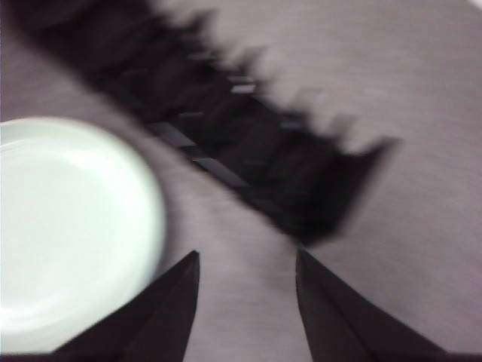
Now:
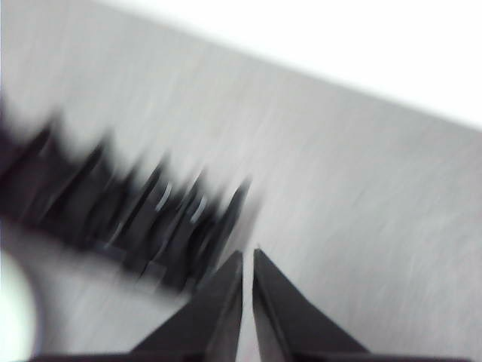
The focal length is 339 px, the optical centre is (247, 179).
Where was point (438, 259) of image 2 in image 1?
out of view
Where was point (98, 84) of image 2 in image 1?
out of view
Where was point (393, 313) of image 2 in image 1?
out of view
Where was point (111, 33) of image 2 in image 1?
out of view
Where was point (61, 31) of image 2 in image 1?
out of view
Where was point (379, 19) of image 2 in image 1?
out of view
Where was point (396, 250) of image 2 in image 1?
out of view
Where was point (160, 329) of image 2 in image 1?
on the gripper
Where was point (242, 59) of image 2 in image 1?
out of view
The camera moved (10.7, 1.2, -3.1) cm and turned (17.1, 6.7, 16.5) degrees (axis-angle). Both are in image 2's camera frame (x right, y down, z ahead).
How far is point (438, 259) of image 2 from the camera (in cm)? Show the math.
Same point in image 1: out of view, so can't triangulate
Estimated depth ~ 46.9 cm
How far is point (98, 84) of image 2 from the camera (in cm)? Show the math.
Same point in image 1: out of view, so can't triangulate
Estimated depth ~ 58.9 cm
